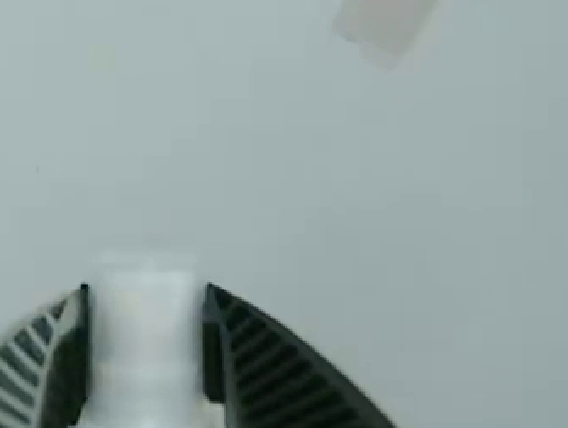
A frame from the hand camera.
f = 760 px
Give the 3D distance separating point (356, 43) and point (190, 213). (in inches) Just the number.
6.2
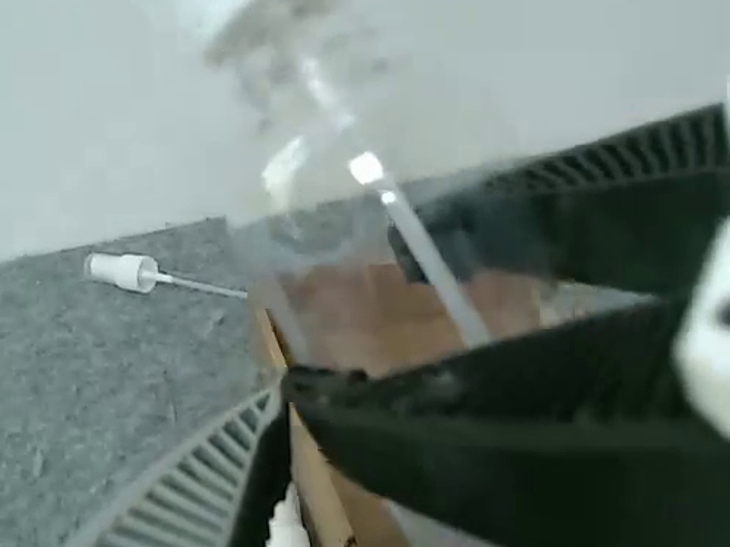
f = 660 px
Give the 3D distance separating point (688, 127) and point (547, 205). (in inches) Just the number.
0.9
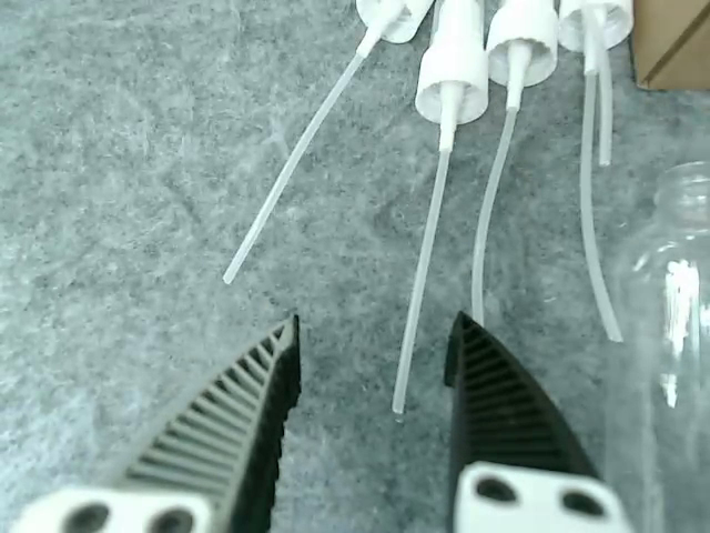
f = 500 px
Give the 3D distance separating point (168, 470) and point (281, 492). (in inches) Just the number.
2.9
